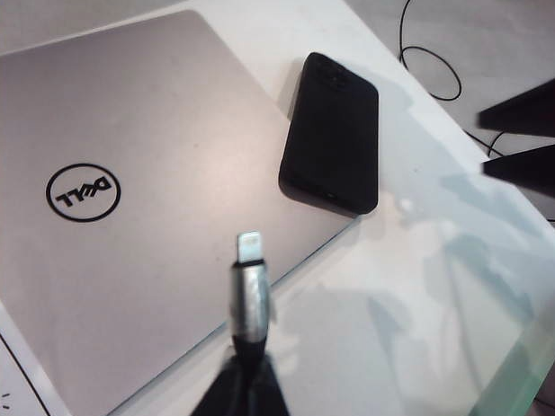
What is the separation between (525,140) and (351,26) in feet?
4.994

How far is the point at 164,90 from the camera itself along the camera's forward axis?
30.4 cm

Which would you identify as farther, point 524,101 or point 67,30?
point 67,30

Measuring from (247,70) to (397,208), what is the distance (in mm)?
173

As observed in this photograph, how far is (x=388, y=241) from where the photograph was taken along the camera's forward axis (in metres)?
0.335

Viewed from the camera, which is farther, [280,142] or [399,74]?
[399,74]

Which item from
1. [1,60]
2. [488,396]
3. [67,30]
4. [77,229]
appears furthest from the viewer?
[67,30]

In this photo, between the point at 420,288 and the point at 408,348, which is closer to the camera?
the point at 408,348

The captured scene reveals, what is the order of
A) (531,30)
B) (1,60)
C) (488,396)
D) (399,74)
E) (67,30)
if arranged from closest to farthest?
(1,60) < (488,396) < (399,74) < (67,30) < (531,30)

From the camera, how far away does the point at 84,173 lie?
0.838 ft

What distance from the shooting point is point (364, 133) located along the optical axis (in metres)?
0.360

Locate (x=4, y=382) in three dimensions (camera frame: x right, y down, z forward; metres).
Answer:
(-0.130, 0.083, 0.196)

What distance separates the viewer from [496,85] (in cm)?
175.8

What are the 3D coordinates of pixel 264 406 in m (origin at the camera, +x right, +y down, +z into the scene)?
(-0.003, 0.038, 0.079)

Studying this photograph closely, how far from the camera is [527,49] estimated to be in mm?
1997

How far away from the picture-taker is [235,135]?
1.009ft

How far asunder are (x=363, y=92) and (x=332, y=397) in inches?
10.65

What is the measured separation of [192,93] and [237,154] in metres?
0.060

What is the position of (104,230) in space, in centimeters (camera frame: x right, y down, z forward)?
(-10.2, 1.3, 24.4)

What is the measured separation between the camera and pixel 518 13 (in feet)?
7.041

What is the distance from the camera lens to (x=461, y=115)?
5.201ft

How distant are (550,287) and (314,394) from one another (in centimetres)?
25.5

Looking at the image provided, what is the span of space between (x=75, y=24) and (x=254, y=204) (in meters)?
1.166
